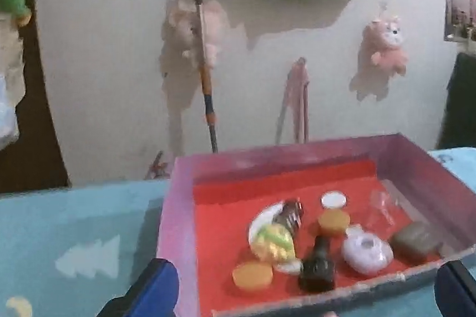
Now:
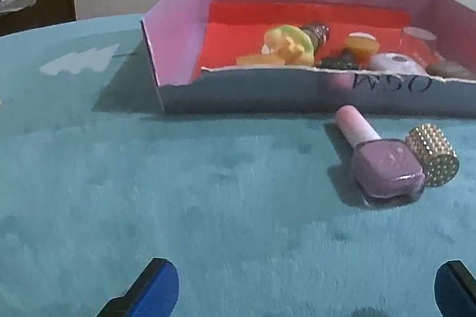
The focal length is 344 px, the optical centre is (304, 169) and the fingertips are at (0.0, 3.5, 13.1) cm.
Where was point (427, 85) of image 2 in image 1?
[390, 285]
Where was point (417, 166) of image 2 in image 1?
out of view
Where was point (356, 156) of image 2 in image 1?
out of view
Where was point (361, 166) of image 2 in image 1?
out of view
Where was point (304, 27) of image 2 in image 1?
[282, 210]
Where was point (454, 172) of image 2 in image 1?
out of view
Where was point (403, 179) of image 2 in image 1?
out of view
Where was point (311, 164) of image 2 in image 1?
out of view
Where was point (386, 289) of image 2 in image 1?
out of view
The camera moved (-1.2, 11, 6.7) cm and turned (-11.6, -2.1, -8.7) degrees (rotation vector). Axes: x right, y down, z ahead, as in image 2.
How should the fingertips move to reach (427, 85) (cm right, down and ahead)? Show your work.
Match in image 1: (390, 285)
Lens distortion: too large to triangulate
Estimated depth ≈ 22.5 cm
Right of the camera ≈ 8.7 cm
Down from the camera ≈ -5.9 cm
From the fingertips = (right, down, depth) - fingertips = (8.7, -5.9, 22.5) - (0.0, 3.5, 13.1) = (8.7, -9.4, 9.4) cm
If I closed now, would that point be between the fingertips? no
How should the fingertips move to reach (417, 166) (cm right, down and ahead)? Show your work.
Match in image 1: out of view, so can't triangulate
Estimated depth ≈ 17.6 cm
Right of the camera ≈ 6.0 cm
Down from the camera ≈ -0.1 cm
From the fingertips = (right, down, depth) - fingertips = (6.0, -0.1, 17.6) - (0.0, 3.5, 13.1) = (6.0, -3.6, 4.5) cm
If I closed now, would that point be between the fingertips? no
